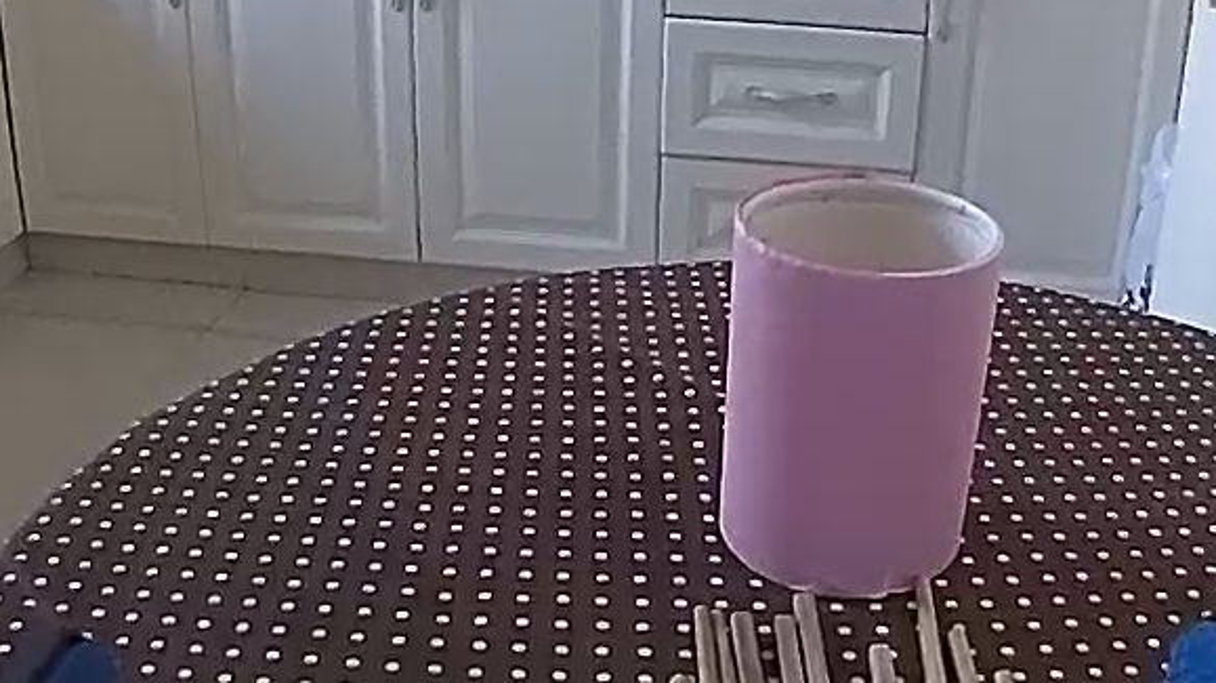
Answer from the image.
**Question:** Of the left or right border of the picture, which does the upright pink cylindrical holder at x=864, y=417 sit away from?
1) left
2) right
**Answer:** 1

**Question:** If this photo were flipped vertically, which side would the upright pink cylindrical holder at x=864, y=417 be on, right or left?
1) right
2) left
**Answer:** 1

